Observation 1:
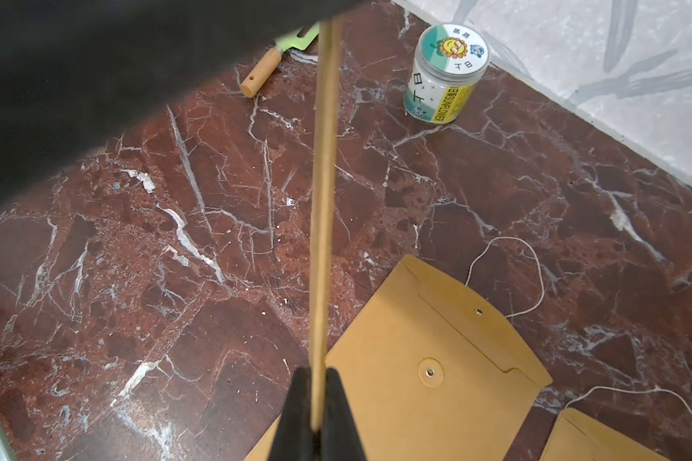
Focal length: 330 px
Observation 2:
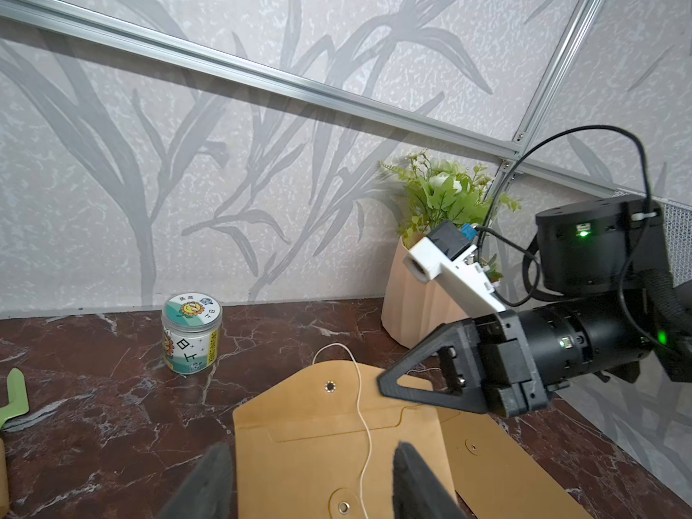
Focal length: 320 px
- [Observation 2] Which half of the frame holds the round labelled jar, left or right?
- left
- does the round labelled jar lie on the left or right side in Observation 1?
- right
